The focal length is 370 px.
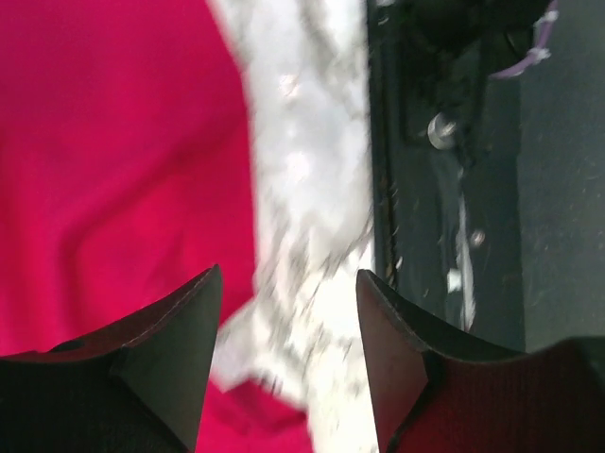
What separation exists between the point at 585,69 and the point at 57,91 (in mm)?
436

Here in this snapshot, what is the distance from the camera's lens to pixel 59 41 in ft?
0.77

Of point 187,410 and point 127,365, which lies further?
point 187,410

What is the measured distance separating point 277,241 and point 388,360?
0.19 meters

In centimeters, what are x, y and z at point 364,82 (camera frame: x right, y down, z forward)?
(4.6, -11.7, 28.9)

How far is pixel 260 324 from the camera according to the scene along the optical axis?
0.28 meters

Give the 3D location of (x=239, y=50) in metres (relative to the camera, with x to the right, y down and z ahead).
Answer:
(-0.047, -0.130, 0.264)

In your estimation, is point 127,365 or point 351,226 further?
point 351,226

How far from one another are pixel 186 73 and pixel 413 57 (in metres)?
0.18

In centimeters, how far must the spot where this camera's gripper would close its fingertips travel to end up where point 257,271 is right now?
13.0

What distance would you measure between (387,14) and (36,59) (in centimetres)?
25.1

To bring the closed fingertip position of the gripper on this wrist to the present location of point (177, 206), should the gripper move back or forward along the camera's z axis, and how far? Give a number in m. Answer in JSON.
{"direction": "forward", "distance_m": 0.108}

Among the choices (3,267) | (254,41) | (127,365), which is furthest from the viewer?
(254,41)

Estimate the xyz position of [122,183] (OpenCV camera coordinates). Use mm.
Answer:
(-123, -32, 248)

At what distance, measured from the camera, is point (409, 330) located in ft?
0.28

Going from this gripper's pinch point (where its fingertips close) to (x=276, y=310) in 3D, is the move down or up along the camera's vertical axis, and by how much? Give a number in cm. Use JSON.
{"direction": "down", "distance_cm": 4.1}

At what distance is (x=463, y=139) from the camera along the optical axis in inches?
12.07

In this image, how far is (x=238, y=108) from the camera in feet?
0.87

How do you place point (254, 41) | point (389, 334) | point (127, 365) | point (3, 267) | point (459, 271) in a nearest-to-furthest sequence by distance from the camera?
point (127, 365)
point (389, 334)
point (3, 267)
point (254, 41)
point (459, 271)

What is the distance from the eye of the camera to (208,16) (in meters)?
0.26

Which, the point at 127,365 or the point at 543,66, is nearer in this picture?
the point at 127,365

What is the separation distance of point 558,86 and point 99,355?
40.7 cm

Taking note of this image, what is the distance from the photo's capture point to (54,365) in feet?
0.16

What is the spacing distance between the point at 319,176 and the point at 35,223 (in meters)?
0.19

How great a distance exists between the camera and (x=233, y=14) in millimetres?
262

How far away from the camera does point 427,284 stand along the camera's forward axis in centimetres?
31.3

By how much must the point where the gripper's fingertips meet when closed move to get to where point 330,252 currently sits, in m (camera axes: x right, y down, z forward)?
(0.026, -0.002, 0.140)
